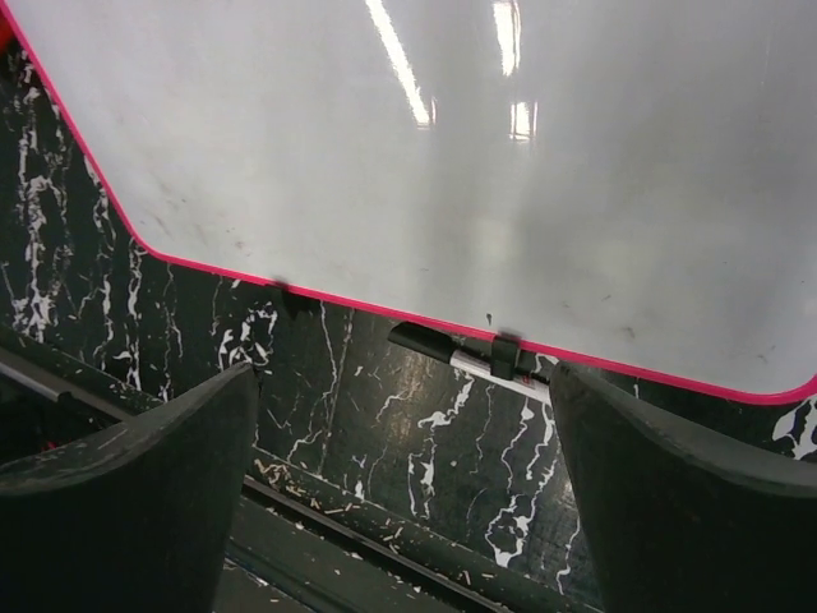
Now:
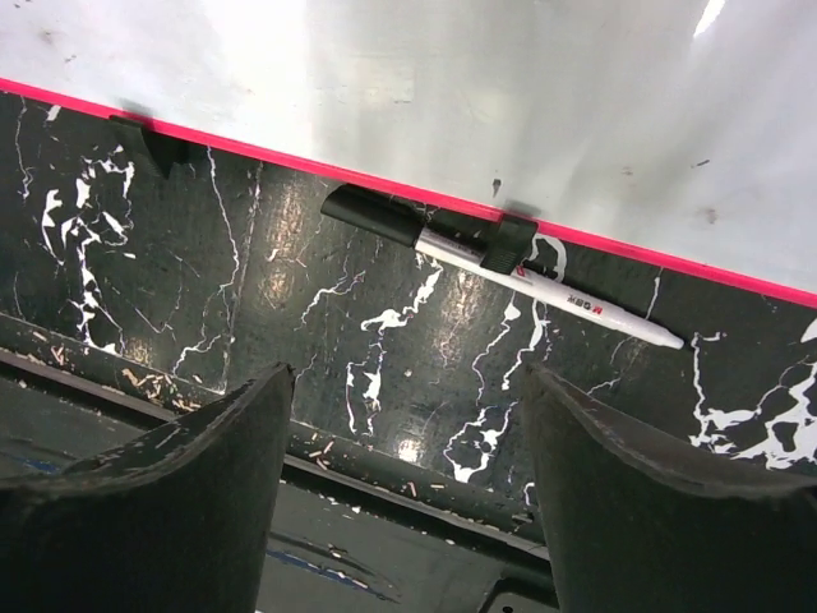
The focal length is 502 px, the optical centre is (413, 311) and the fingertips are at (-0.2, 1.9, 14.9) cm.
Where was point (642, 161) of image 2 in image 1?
[572, 297]
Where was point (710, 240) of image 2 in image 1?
[638, 350]
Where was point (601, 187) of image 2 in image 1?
[553, 315]
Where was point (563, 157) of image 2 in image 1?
[524, 298]
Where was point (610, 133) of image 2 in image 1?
[546, 282]
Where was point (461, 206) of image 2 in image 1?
[474, 333]
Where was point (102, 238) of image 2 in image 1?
[253, 360]
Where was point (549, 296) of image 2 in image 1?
[547, 398]
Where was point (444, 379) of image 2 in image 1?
[480, 469]
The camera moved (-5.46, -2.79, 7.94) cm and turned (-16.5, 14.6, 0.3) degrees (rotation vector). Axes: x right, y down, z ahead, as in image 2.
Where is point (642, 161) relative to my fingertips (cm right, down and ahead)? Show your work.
In image 1: (572, 297)
Lens distortion: small
Without the rotation = (572, 297) rotated by (16.5, -14.6, -0.3) degrees = (442, 150)
Shift in x = 442 - 642 = -200 px
Pixels from centre = 442 - 413 = 29 px
Depth = (focal length × move right - pixels from centre × move ahead) / shift = (502 × (-5.46) - 29 × 7.94) / (-200) = (-2740.92 - 230.26) / (-200) = -2971.18 / (-200) = 14.9 cm
Right of the camera = (x - centre x) × depth / focal length = (642 - 413) × 14.9 / 502 = 6.8 cm
Down from the camera = (y - centre y) × depth / focal length = (161 - 311) × 14.9 / 502 = -4.5 cm
Offset = (right, down, depth) - fingertips = (6.8, -4.5, 14.9) - (-0.2, 1.9, 14.9) = (7.0, -6.4, 0.0) cm
Between the fingers? no
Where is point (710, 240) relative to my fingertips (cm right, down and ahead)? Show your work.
In image 1: (638, 350)
Lens distortion: small
Without the rotation = (638, 350) rotated by (16.5, -14.6, -0.3) degrees = (499, 205)
Shift in x = 499 - 710 = -211 px
Pixels from centre = 499 - 413 = 86 px
Depth = (focal length × move right - pixels from centre × move ahead) / shift = (502 × (-5.46) - 86 × 7.94) / (-211) = (-2740.92 - 682.84) / (-211) = -3423.76 / (-211) = 16.2 cm
Right of the camera = (x - centre x) × depth / focal length = (710 - 413) × 16.2 / 502 = 9.6 cm
Down from the camera = (y - centre y) × depth / focal length = (240 - 311) × 16.2 / 502 = -2.3 cm
Offset = (right, down, depth) - fingertips = (9.6, -2.3, 16.2) - (-0.2, 1.9, 14.9) = (9.8, -4.2, 1.3) cm
Between the fingers? no
